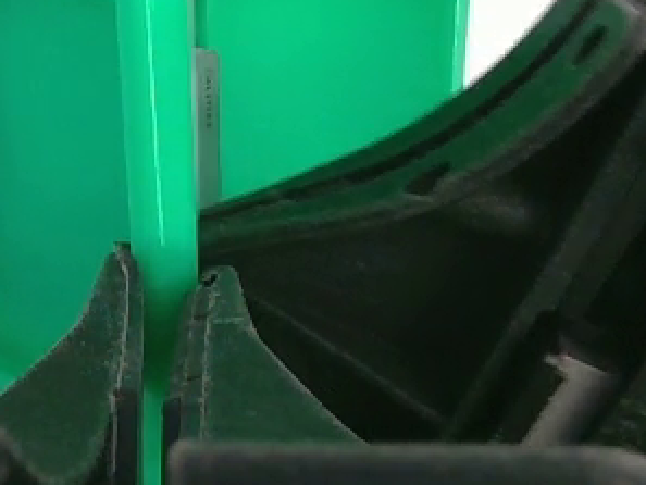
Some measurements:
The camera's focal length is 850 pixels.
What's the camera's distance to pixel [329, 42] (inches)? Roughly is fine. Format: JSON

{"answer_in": 9}

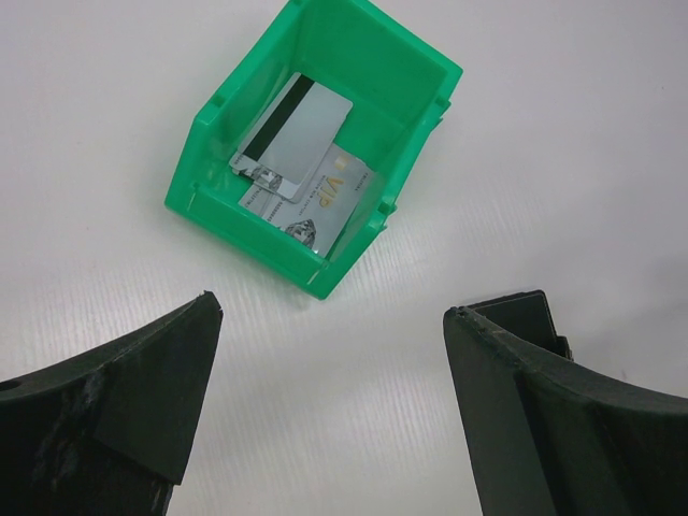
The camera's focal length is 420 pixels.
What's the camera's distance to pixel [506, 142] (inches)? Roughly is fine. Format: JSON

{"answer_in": 15}

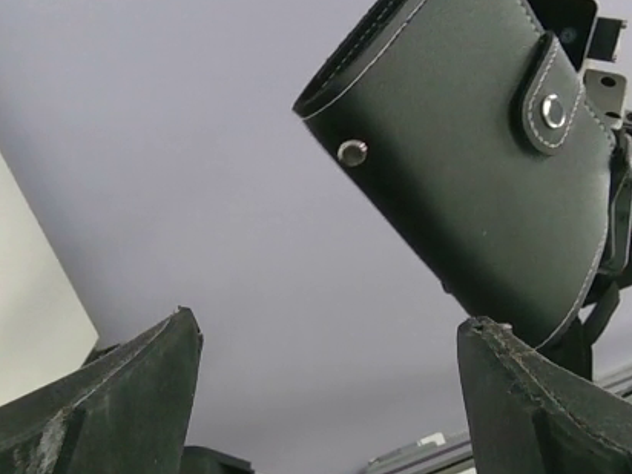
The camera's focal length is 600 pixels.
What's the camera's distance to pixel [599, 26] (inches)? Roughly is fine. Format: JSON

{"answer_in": 12}

